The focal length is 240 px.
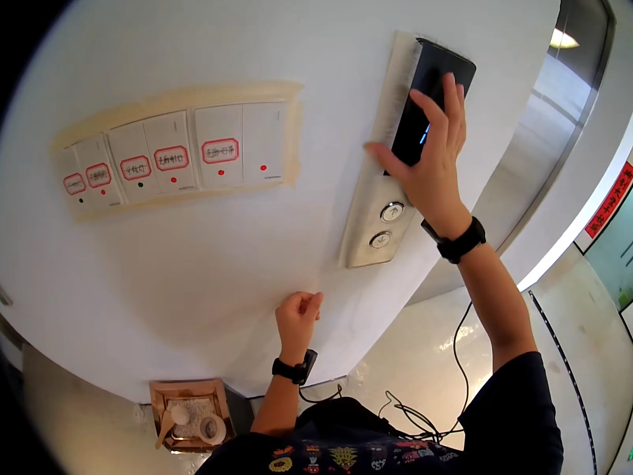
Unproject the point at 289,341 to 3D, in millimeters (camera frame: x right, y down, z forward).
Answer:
(-47, 166, 364)

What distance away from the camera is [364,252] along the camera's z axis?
36.2 centimetres

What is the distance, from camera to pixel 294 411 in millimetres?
335

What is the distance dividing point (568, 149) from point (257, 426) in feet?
6.473

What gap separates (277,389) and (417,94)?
0.435 meters

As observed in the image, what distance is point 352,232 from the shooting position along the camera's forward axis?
0.324 meters

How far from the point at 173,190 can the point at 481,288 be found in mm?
348

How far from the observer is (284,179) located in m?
0.235

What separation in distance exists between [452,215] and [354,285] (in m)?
0.273

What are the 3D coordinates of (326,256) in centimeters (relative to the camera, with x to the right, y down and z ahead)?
(1.5, 2.8, 36.1)

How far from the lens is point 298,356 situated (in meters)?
0.359

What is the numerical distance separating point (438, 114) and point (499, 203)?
4.866ft

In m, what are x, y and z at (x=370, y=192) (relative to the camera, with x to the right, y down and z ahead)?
(0.062, -0.053, 0.276)

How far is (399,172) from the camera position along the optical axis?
227 mm

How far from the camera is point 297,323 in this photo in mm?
369

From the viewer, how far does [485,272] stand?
0.224m

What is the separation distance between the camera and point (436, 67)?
18.2 centimetres

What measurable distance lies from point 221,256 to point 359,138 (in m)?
0.232
